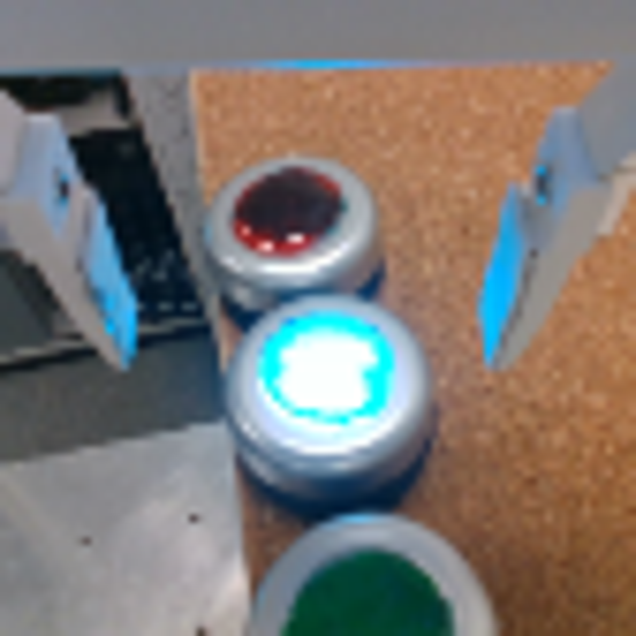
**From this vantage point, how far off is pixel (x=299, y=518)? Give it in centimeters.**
Close to 26.8 cm.

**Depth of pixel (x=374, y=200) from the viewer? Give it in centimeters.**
It's roughly 30.6 cm from the lens.

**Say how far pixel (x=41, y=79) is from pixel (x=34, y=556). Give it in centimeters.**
That's roughly 135.2 cm.

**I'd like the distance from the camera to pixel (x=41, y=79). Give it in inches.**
Roughly 71.0 in.

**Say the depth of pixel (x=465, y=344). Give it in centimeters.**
Around 30.3 cm.

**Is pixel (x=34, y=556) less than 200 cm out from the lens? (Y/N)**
Y

